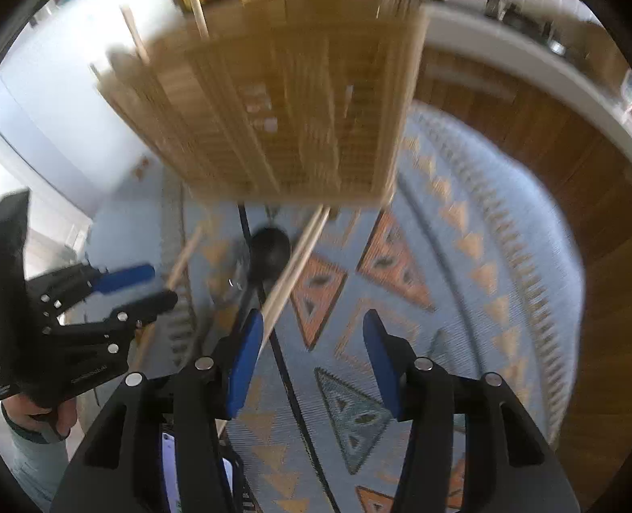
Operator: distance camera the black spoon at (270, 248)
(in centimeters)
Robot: Maybe 16.7 cm.
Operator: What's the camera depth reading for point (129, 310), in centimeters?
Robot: The camera is 12.6 cm from point (129, 310).
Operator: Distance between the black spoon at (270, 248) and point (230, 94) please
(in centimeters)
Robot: About 10.2 cm.
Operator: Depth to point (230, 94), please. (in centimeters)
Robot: 9.9 cm from the camera.
